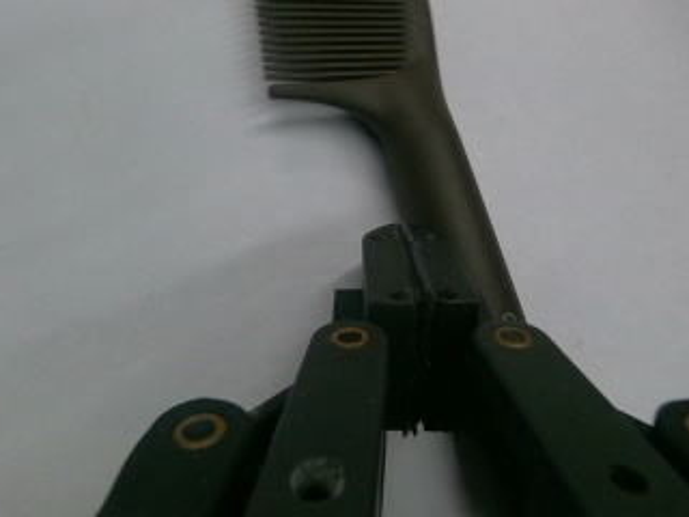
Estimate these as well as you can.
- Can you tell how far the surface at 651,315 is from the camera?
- Its depth is about 0.133 m.
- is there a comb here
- yes
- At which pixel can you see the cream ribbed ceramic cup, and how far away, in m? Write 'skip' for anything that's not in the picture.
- skip
